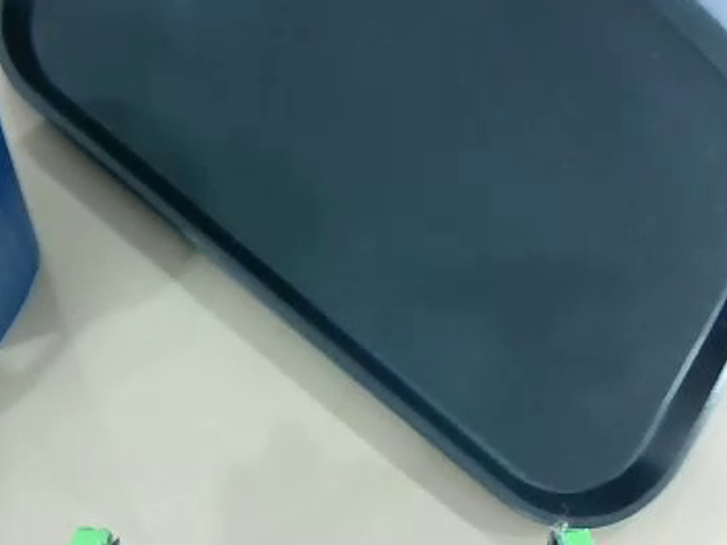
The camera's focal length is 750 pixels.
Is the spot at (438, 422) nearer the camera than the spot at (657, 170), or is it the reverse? spot at (438, 422)
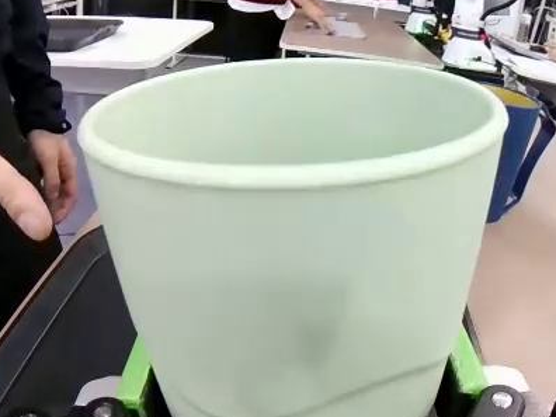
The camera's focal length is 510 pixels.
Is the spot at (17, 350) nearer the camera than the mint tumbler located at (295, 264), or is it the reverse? mint tumbler located at (295, 264)
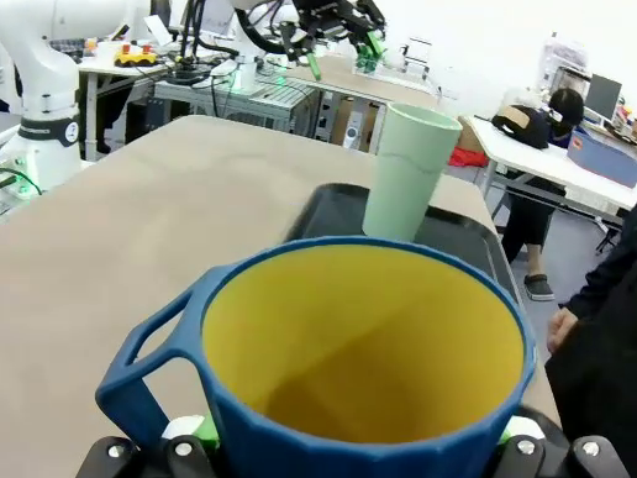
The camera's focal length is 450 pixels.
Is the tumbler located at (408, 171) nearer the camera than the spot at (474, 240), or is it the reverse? tumbler located at (408, 171)
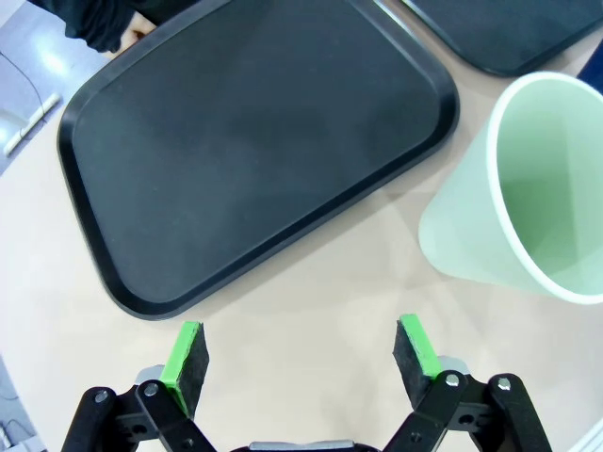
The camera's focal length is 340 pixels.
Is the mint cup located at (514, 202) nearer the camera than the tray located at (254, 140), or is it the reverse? mint cup
